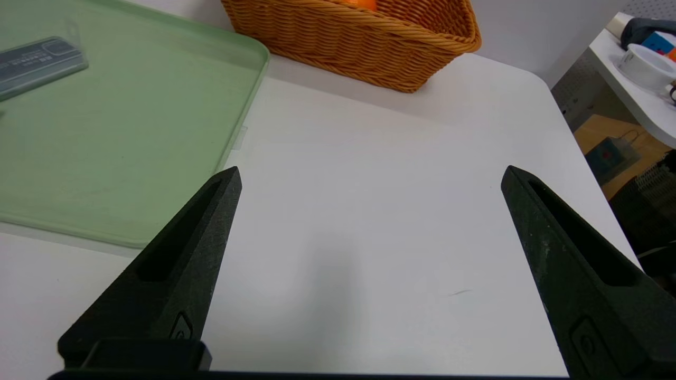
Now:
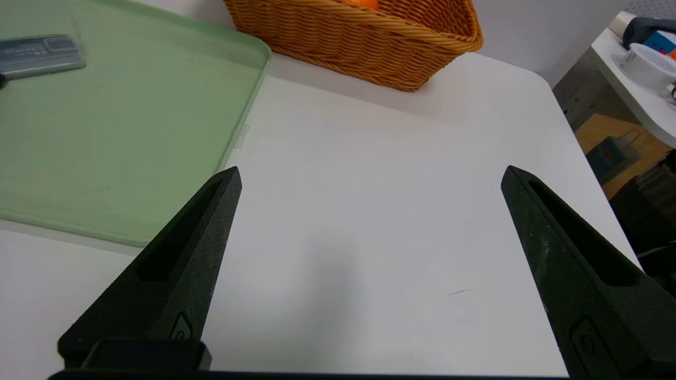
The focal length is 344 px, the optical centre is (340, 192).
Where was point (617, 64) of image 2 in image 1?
[615, 64]
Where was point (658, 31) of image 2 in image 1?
[656, 32]
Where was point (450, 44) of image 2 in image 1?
[448, 45]
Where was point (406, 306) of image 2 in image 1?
[406, 308]
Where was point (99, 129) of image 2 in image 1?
[96, 130]
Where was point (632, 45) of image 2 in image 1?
[630, 46]
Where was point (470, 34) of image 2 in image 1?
[468, 34]
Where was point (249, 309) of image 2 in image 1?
[247, 310]
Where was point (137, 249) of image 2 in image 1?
[135, 250]
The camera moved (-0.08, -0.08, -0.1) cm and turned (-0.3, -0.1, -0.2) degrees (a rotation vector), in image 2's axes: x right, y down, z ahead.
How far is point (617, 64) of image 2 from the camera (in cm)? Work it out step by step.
Match in image 1: (615, 64)
Lens distortion: small
Without the rotation = (615, 64) rotated by (0.3, 0.1, 0.2) degrees = (617, 63)
Disparity in y = 63 - 64 = -1 px, too small to triangulate
Depth ~ 65.8 cm
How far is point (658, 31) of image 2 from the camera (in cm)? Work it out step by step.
Match in image 1: (656, 32)
Lens distortion: small
Without the rotation = (656, 32) rotated by (0.3, 0.1, 0.2) degrees = (658, 31)
Disparity in x = 658 - 658 = 0 px, too small to triangulate
Depth ~ 67.4 cm
